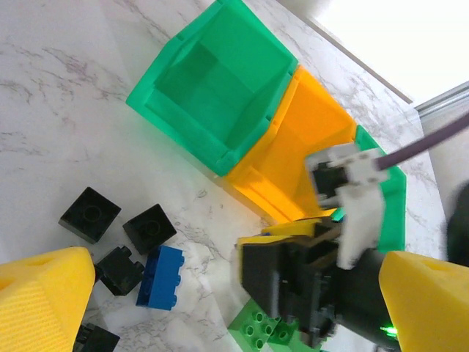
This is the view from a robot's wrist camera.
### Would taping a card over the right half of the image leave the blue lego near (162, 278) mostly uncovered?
Yes.

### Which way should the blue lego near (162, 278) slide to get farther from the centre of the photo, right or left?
Left.

